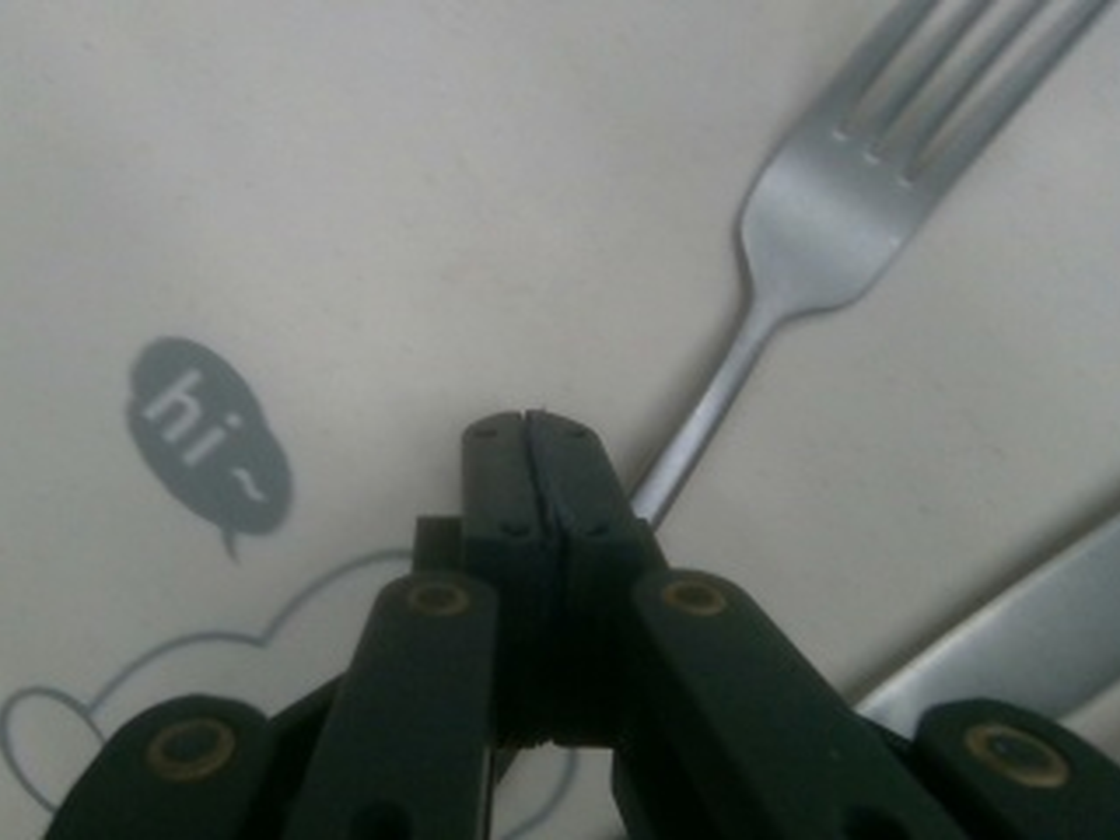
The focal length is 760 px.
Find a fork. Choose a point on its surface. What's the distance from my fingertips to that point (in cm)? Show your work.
Where the fingertips would meet: at (514, 464), depth ≈ 11.2 cm
Fork: at (894, 131), depth ≈ 11.7 cm
Ahead = object depth - fingertip depth = 11.7 - 11.2 = 0.5 cm
Right of the fingertips ≈ 5.9 cm
Down from the fingertips ≈ -5.1 cm
Total distance = √(ahead² + right² + down²) = √(0.5² + 5.9² + (-5.1)²) = 7.8 cm
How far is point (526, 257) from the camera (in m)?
0.114
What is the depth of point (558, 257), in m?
0.115
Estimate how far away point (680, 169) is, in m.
0.115
